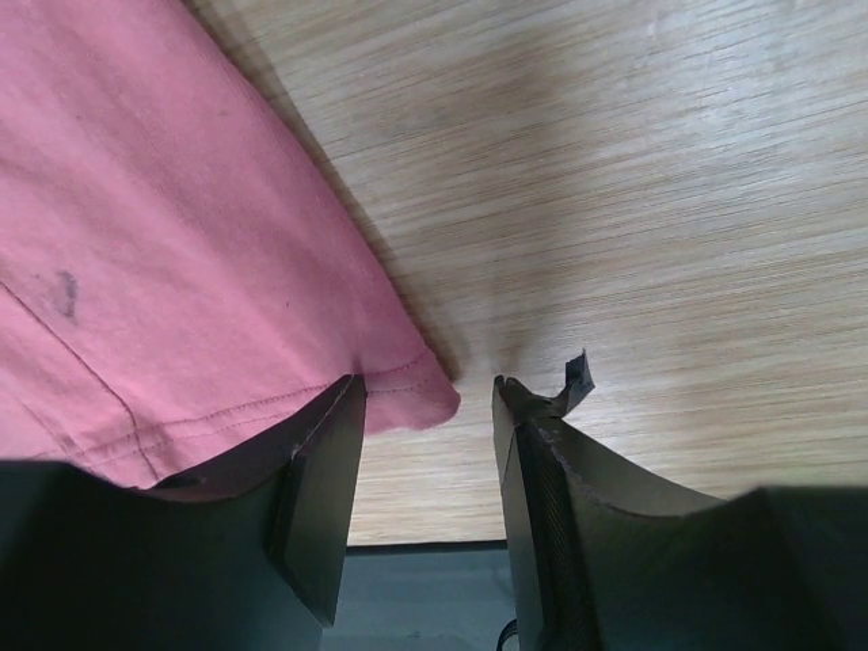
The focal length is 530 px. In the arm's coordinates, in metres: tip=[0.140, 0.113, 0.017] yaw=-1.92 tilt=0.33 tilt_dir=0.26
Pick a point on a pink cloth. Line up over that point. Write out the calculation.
Pink cloth: pixel (191, 278)
Going straight down, the gripper lands at: (430, 376)
Offset right in the image ≈ -0.066 m
Offset up in the image ≈ 0.027 m
Image right, in the arm's axes = (cos(yaw), sin(yaw)) = (cos(-1.92), sin(-1.92)) = (-0.342, -0.940)
Image up, in the arm's axes = (-sin(yaw), cos(yaw)) = (0.940, -0.342)
Move = offset right * image right + offset up * image up = -0.066 * (-0.342, -0.940) + 0.027 * (0.940, -0.342) = (0.048, 0.053) m
Goal = tip + move = (0.140, 0.113) + (0.048, 0.053) = (0.188, 0.166) m
Distance to move = sqrt(0.048^2 + 0.053^2) = 0.072 m
Already lined up (within 0.02 m)? 0.072 >= 0.02, so no
